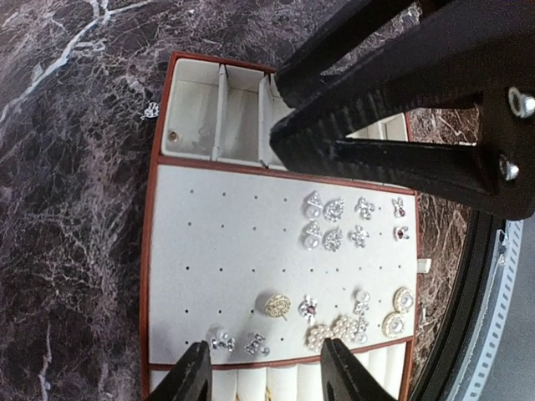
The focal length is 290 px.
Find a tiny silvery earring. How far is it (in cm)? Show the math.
Pixel: (314, 208)
Edge pixels: (314, 191), (314, 219)
Size in the image = 219 - 191 = 28 px
Actual size ≈ 1.4 cm
Distance = focal length · actual size / size in the image = 290 · 1.4 / 28 = 14.5 cm
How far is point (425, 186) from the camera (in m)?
0.071
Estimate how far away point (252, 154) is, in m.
0.152
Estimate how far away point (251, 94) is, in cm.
16.1
